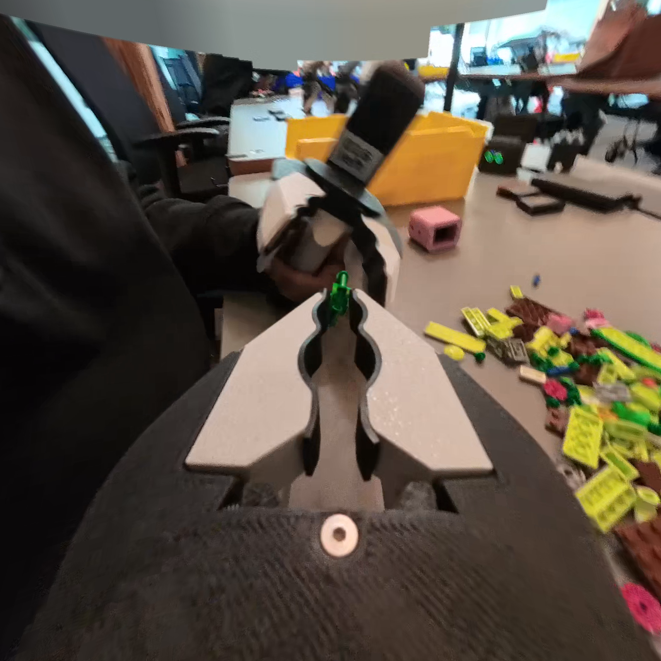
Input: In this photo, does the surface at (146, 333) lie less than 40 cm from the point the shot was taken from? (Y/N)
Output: Y
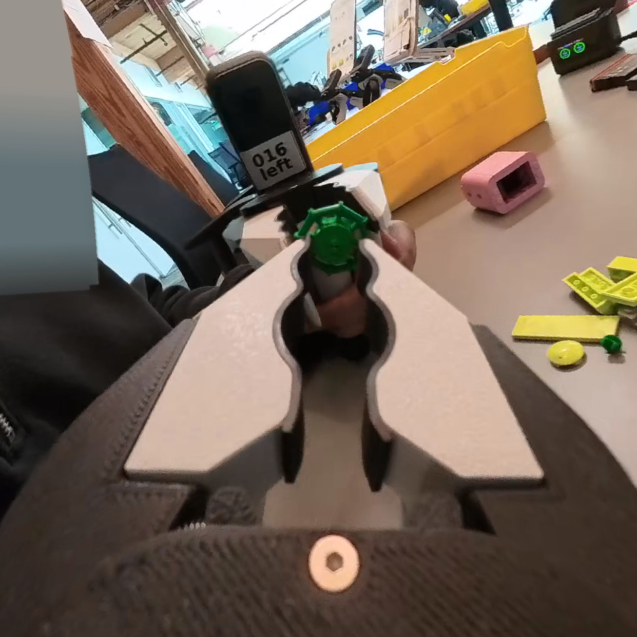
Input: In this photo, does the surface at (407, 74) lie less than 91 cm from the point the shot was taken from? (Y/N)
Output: N
